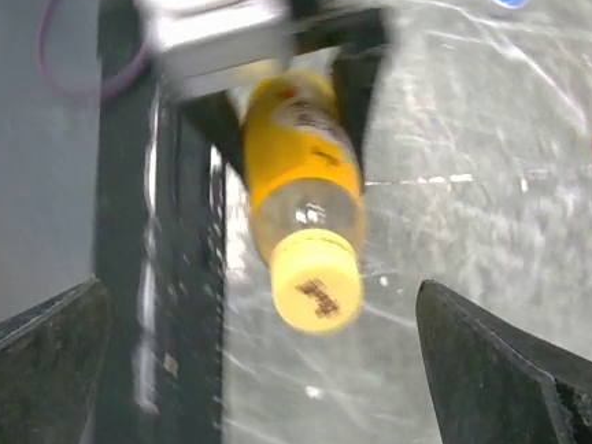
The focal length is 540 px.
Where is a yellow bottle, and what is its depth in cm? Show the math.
Location: (300, 161)
Edge pixels: (251, 207), (361, 196)
Apparent span = √((361 - 251)² + (207 - 196)²) = 111 px
Real span ≈ 4.5 cm
Depth = focal length · real span / apparent span = 540 · 4.5 / 111 = 21.9 cm
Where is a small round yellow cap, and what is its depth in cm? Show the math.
Location: (315, 270)
Edge pixels: (309, 228), (322, 332)
Apparent span = √((322 - 309)² + (332 - 228)²) = 105 px
Real span ≈ 3.6 cm
Depth = focal length · real span / apparent span = 540 · 3.6 / 105 = 18.5 cm
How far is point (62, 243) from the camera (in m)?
0.48
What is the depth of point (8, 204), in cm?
50.0
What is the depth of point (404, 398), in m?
0.42
